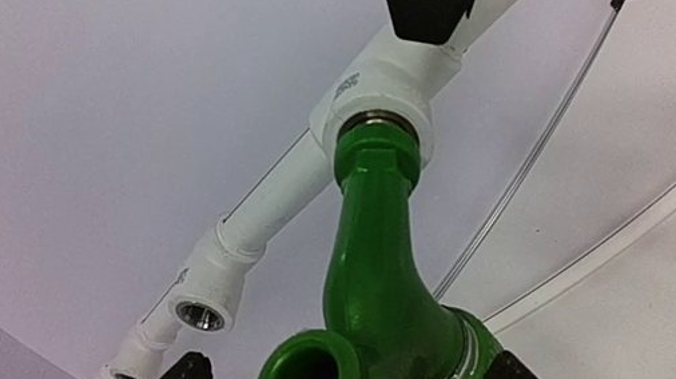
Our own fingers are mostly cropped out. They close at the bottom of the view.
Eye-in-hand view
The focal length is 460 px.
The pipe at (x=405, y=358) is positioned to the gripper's right.
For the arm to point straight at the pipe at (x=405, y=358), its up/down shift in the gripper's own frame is 1.2 centimeters up.
